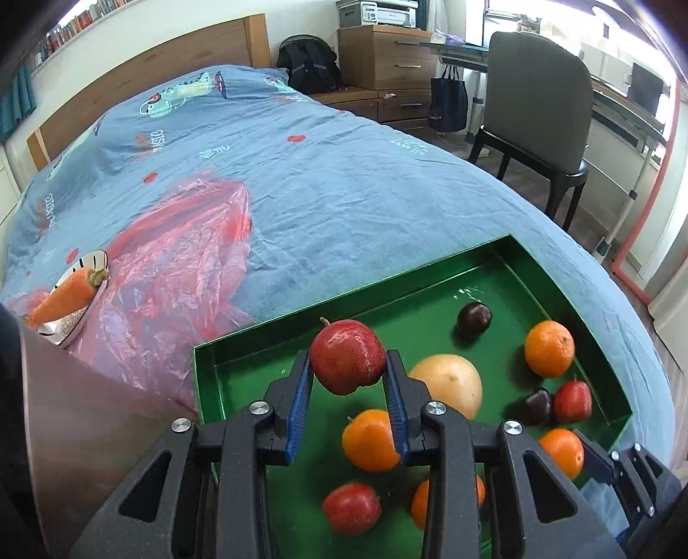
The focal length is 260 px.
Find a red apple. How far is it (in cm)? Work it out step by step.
Position in the image: (347, 354)
Endpoints: (312, 367), (379, 341)
Span in pixels = √((379 - 312)² + (367 - 341)²) = 72 px
Real span ≈ 3.0 cm
Depth = focal length × real span / span in pixels = 260 × 3.0 / 72 = 10.8 cm
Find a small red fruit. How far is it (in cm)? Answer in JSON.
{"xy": [352, 509], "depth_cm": 10.7}
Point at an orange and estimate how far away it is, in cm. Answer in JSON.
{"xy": [366, 437], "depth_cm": 13.0}
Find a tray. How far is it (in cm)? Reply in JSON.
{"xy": [412, 309], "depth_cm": 21.4}
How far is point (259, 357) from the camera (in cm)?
19.7
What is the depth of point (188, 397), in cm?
17.1
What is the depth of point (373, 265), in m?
0.243
